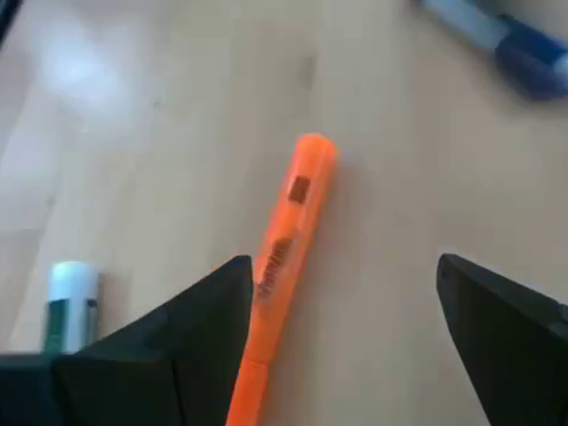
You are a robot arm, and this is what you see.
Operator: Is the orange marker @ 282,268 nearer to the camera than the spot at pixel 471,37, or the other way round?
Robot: The orange marker @ 282,268.
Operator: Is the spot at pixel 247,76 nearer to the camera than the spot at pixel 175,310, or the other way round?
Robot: The spot at pixel 175,310.
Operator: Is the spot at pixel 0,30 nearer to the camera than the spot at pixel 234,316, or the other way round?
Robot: The spot at pixel 234,316.
